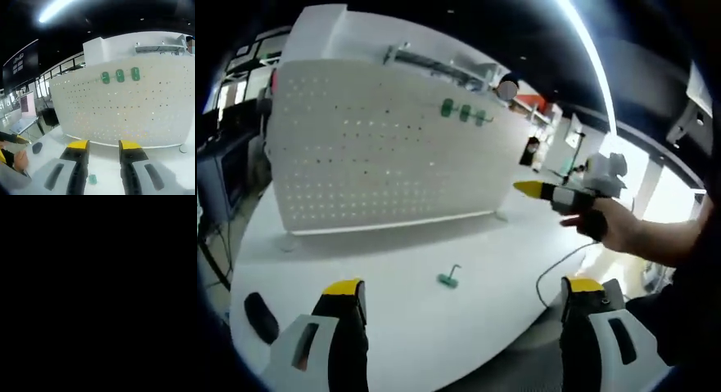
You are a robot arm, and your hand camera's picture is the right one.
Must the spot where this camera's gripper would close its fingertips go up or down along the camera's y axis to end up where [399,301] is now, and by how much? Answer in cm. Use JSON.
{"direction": "down", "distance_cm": 13.1}

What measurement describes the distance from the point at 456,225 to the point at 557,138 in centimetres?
529.2

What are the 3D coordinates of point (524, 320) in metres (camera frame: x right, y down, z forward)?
(0.128, 0.250, 0.277)

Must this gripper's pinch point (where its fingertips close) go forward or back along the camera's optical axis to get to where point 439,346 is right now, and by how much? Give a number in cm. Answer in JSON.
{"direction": "forward", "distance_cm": 7.6}

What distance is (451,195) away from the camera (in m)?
0.495

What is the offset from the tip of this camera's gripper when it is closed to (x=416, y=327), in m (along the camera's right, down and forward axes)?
(-0.071, 0.161, 0.097)

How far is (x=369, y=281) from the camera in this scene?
27.0 centimetres

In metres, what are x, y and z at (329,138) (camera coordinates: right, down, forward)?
(-0.240, -0.111, 0.236)

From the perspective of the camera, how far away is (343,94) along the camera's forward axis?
209mm

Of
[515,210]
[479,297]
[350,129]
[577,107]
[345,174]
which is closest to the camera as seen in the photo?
[350,129]

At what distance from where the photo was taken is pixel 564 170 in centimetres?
203.8

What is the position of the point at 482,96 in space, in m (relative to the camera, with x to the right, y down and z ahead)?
(0.051, -0.253, 0.374)

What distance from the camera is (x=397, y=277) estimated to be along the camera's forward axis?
30.3 centimetres

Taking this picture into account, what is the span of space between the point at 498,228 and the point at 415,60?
250.5 cm

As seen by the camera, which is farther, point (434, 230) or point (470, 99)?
point (434, 230)

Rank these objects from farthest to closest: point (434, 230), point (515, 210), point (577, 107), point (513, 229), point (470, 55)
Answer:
point (577, 107), point (470, 55), point (515, 210), point (513, 229), point (434, 230)

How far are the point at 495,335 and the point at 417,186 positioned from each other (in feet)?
1.207

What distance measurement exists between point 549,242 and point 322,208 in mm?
720

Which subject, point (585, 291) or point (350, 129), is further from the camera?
point (350, 129)

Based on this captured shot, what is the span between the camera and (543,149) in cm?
448.9

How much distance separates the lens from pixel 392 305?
0.244m

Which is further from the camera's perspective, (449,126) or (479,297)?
(449,126)

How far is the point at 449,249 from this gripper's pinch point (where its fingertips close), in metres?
0.311

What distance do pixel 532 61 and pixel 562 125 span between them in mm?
2734

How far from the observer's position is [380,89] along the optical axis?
24.6 centimetres

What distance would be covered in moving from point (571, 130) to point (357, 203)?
2.279m

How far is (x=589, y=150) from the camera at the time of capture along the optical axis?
4.048 m
